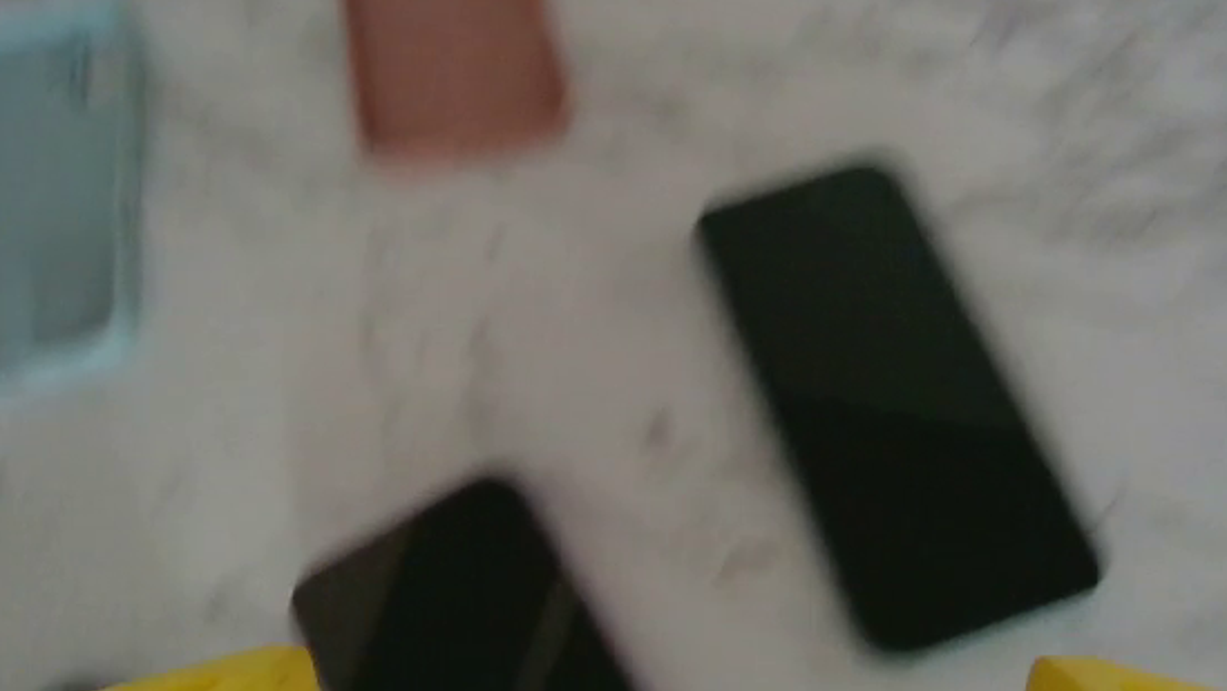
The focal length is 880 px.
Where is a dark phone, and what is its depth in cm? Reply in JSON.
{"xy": [948, 528], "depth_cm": 23.3}
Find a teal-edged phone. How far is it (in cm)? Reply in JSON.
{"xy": [45, 70], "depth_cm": 32.3}
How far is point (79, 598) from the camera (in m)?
0.243
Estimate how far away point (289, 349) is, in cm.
27.3
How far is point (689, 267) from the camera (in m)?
0.280
